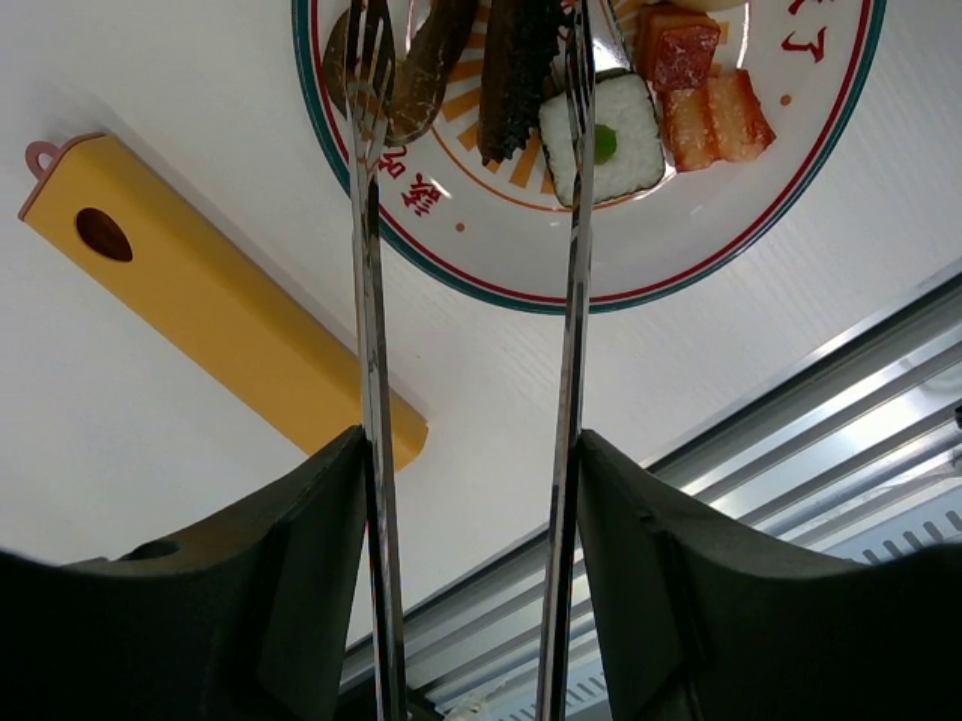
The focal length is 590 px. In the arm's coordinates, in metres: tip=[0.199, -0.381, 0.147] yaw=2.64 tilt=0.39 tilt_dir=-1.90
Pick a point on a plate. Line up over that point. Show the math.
Plate: pixel (486, 229)
Where the gripper would land: (498, 286)
Offset right in the picture ≈ -0.007 m
Offset up in the picture ≈ 0.023 m
Picture right, in the arm's axes = (cos(yaw), sin(yaw)) = (cos(2.64), sin(2.64)) = (-0.877, 0.481)
Picture up, in the arm's axes = (-sin(yaw), cos(yaw)) = (-0.481, -0.877)
Move = offset right × picture right + offset up × picture up = -0.007 × (-0.877, 0.481) + 0.023 × (-0.481, -0.877) = (-0.005, -0.024) m
Target = tip + move = (0.199, -0.381) + (-0.005, -0.024) = (0.194, -0.405) m
Length of the move = √((-0.005)² + (-0.024)²) = 0.025 m
Lined up to begin with (within 0.02 m)? 0.025 ≥ 0.02, so no
